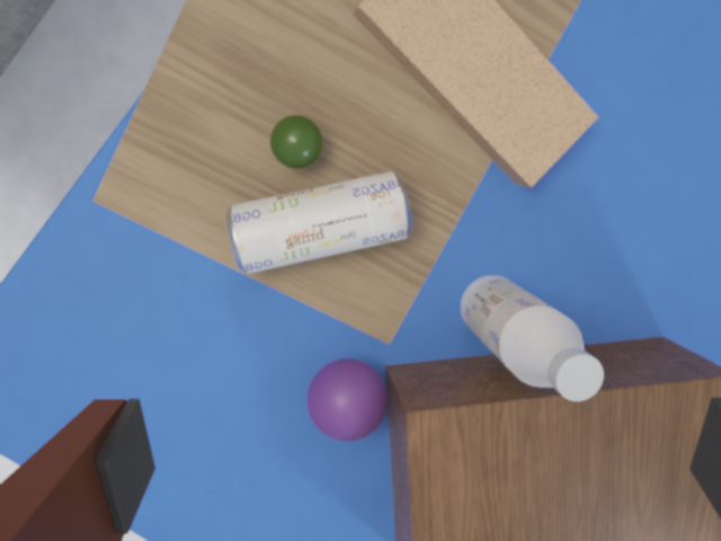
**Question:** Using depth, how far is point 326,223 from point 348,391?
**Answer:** 130 millimeters

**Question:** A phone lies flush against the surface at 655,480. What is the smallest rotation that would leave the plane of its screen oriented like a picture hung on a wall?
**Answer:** 90 degrees

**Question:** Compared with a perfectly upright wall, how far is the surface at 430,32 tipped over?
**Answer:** 90 degrees

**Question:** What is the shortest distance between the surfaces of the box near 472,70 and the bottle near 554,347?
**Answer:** 79 millimeters

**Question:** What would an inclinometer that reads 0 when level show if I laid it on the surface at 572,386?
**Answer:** 0 degrees

